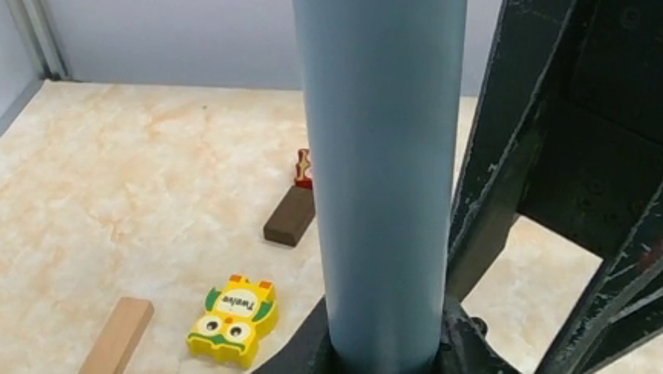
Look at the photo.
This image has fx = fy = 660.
Prompt: will need to grip the yellow toy block at [235, 318], how wide is it
(Unit: inches) No need to be exact.
Response: 2 in

Prompt: How far off is the wooden block at [115, 344] from the yellow toy block at [235, 318] in inches? No need to be exact.
Response: 3 in

